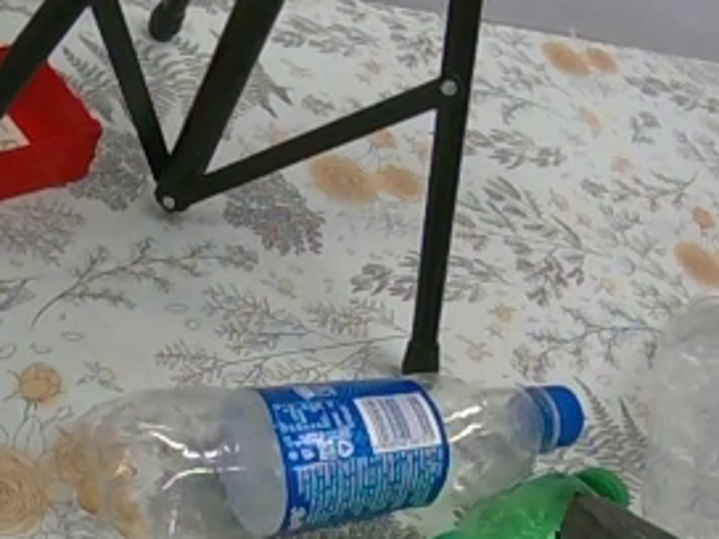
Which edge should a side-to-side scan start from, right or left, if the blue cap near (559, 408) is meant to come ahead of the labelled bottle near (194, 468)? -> right
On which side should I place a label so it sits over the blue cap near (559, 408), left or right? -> right
